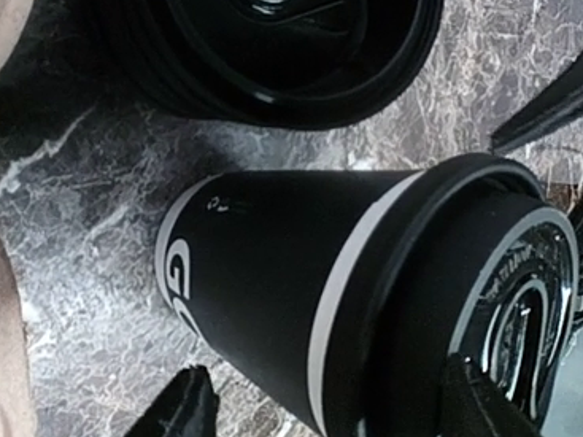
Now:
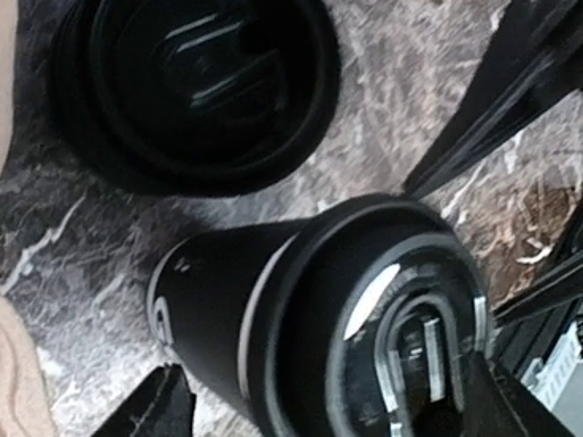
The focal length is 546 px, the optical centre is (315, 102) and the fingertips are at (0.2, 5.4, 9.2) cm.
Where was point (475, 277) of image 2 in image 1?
[572, 264]
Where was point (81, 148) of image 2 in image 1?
[110, 43]
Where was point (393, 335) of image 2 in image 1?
[501, 323]
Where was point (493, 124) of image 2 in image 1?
out of view
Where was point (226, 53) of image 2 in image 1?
out of view
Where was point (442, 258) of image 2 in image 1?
[553, 238]
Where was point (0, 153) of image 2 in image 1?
[14, 30]
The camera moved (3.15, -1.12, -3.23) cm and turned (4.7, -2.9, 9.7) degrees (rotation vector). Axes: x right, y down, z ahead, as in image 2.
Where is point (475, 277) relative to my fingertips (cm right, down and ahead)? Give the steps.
Match in image 1: (572, 264)
Lens distortion: too large to triangulate
Depth by eye ~ 15.6 cm
Right of the camera ~ 4.9 cm
Down from the camera ~ 5.3 cm
From the fingertips = (right, down, depth) - fingertips = (4.9, 5.3, 15.6) - (0.2, 5.4, 9.2) = (4.7, -0.1, 6.4) cm
Between the fingers? no
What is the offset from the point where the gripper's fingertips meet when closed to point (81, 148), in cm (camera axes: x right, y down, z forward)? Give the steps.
Match in image 1: (110, 43)
Lens distortion: too large to triangulate
Depth by eye ~ 17.3 cm
Right of the camera ~ -7.9 cm
Down from the camera ~ 1.6 cm
From the fingertips = (right, down, depth) - fingertips = (-7.9, 1.6, 17.3) - (0.2, 5.4, 9.2) = (-8.1, -3.8, 8.1) cm
Between the fingers? no
